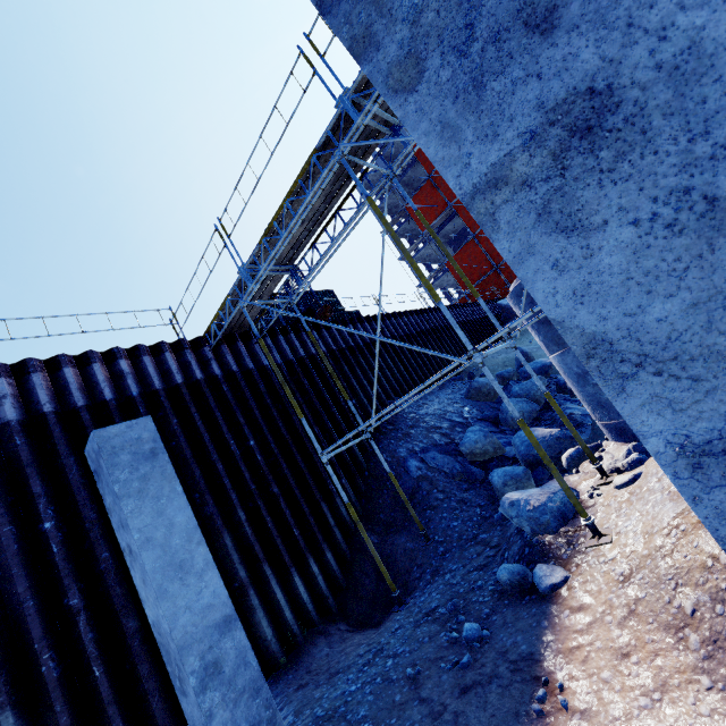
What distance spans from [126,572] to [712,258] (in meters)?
8.56

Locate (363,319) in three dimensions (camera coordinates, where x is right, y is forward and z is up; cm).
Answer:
(2, 1512, 182)

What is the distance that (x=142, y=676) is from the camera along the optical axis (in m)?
5.84

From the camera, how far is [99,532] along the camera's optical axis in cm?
646

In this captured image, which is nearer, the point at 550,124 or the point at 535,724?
the point at 550,124

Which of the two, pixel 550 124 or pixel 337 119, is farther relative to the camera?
pixel 337 119

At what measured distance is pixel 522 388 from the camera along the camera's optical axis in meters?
12.4

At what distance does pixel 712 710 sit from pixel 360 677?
4307mm

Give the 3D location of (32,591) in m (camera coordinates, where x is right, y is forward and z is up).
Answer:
(-5.11, 5.61, -3.53)

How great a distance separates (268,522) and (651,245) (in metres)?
8.95

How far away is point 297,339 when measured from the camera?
484 inches

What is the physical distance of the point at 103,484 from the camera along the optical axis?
4.09 m

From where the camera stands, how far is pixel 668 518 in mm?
3760

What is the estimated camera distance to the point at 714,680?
103 inches

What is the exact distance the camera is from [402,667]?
4.95 meters

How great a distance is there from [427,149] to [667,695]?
413cm

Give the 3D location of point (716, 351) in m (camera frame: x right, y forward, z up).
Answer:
(0.75, 0.78, 0.03)

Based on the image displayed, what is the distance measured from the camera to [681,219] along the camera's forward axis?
0.77 meters

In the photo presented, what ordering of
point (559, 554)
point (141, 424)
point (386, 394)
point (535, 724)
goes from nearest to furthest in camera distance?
point (535, 724) → point (141, 424) → point (559, 554) → point (386, 394)

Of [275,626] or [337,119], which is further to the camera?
[275,626]

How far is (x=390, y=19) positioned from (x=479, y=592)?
21.5 feet

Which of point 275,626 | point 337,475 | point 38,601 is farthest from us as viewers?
point 337,475

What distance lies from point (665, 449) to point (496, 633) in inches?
191
